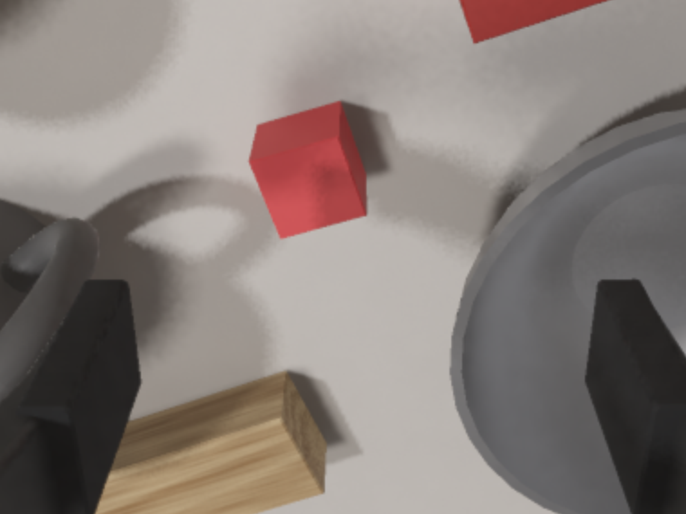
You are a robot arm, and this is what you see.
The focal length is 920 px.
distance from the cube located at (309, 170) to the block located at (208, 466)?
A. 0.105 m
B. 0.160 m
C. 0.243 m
A.

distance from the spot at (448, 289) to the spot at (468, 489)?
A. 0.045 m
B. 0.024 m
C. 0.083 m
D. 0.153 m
C.

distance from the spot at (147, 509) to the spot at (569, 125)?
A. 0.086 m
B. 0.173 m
B.

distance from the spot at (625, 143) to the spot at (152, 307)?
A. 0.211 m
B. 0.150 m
B.

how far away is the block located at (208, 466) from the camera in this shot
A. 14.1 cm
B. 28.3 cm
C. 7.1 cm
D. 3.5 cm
B.

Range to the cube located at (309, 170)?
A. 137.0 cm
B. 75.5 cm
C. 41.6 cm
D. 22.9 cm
D.

